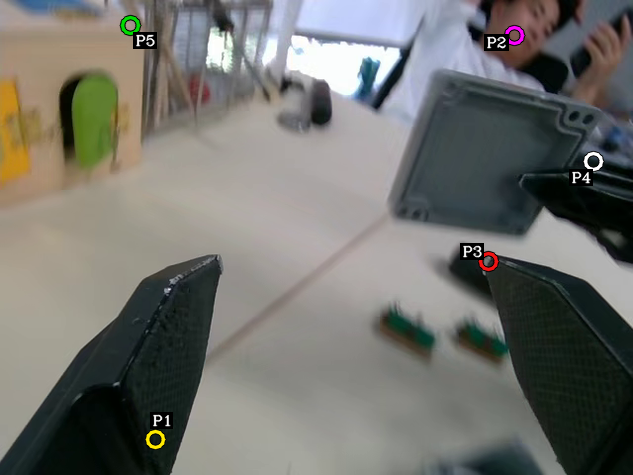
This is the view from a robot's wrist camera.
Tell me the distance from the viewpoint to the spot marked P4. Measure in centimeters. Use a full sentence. The estimated depth of the spot marked P4 from the camera is 17.7 cm.
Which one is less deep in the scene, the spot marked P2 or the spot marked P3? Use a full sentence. Checking the spot marked P2 against the spot marked P3, the one with less depth is the spot marked P3.
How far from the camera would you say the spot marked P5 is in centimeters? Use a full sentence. Measured from the camera, the spot marked P5 is 31.2 cm away.
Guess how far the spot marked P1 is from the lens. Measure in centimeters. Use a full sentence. The spot marked P1 lies at roughly 6.5 cm from the camera.
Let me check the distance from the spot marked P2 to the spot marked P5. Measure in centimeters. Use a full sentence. The direct distance between the spot marked P2 and the spot marked P5 works out to 93.4 cm.
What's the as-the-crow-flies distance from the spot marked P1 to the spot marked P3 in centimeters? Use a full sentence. Measured point to point, the spot marked P1 and the spot marked P3 are 8.7 cm apart.
